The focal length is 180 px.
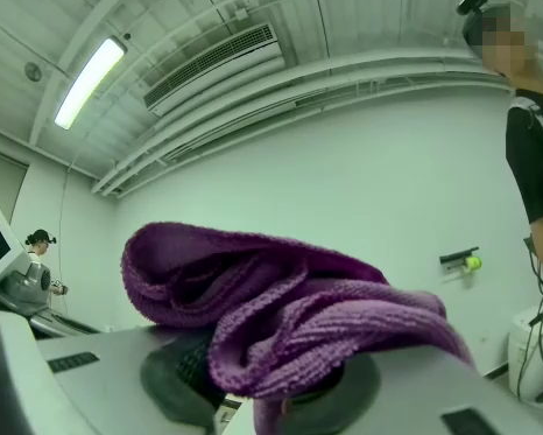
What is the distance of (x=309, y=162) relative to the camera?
4.619 ft

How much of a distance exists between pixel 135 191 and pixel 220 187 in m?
1.65

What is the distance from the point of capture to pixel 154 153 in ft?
5.40

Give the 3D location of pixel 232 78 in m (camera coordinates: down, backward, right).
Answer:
(-1.097, -1.162, -0.297)

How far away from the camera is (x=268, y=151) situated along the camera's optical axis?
1573mm

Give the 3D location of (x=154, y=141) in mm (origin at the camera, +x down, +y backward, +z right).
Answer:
(-770, -1488, -1171)

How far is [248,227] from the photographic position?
4.733ft

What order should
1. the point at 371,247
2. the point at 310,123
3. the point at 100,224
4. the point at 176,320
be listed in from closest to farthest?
the point at 176,320
the point at 371,247
the point at 310,123
the point at 100,224

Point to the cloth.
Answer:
[269, 301]

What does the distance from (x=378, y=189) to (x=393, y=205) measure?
158 millimetres

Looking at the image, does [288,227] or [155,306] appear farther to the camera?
[288,227]

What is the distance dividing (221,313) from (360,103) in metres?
1.90

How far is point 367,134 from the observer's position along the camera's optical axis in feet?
4.23

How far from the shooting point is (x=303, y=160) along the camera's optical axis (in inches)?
56.32

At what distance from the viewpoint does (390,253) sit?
1035 millimetres

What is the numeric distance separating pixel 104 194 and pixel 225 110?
7.488 feet

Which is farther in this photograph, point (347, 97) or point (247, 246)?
point (347, 97)

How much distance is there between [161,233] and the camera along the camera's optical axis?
3.35 inches
